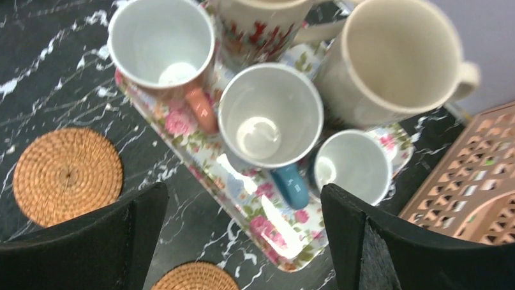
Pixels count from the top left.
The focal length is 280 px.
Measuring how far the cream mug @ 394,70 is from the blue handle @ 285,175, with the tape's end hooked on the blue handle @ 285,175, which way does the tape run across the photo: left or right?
right
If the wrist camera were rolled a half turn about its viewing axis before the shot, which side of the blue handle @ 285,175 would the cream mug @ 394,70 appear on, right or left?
left
